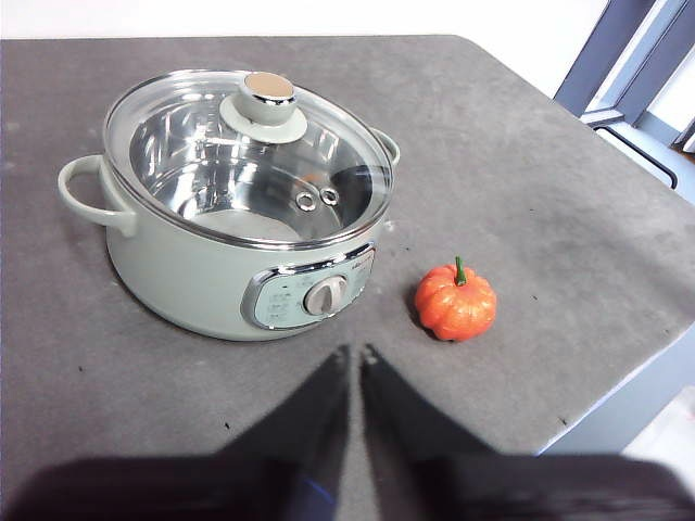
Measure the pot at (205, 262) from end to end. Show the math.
Actual size ≈ 23.4 cm
Edge pixels: (102, 134), (370, 274)
Size in the image = √((370 - 102)² + (274 - 134)²) = 302 px
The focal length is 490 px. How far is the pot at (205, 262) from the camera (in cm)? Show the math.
Depth = focal length × actual size / size in the image = 490 × 23.4 / 302 = 38.0 cm
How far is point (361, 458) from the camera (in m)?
0.40
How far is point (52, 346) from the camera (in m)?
0.40
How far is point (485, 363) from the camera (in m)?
0.51
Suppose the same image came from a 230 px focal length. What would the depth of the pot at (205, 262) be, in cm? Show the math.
Depth = focal length × actual size / size in the image = 230 × 23.4 / 302 = 17.8 cm
